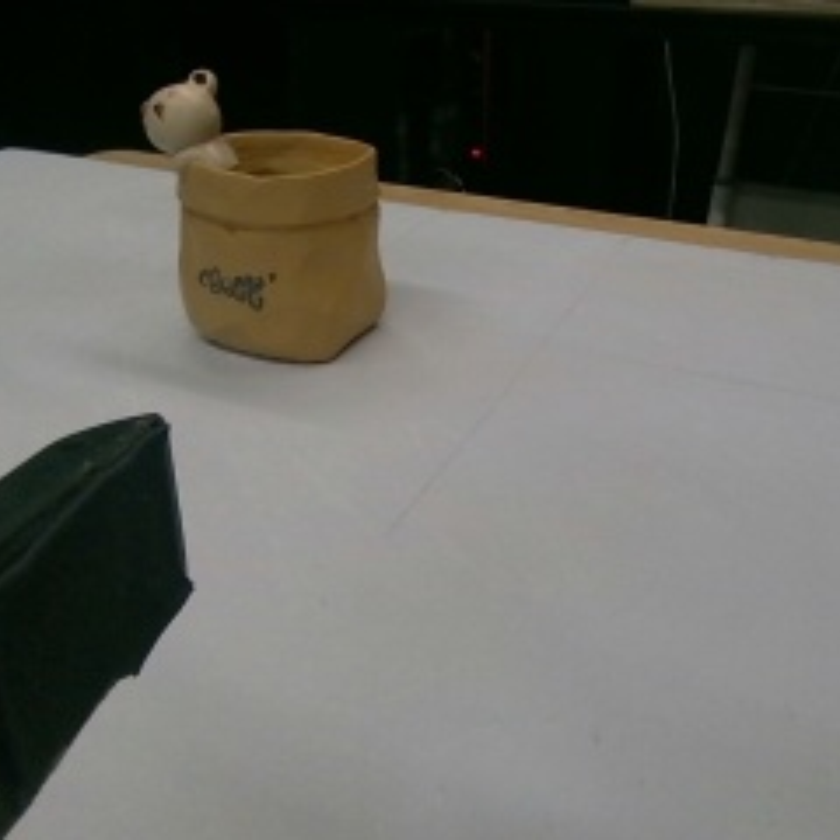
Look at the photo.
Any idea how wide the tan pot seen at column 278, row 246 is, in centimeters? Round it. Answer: Around 8 cm.
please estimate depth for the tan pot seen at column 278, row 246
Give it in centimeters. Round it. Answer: Around 28 cm.
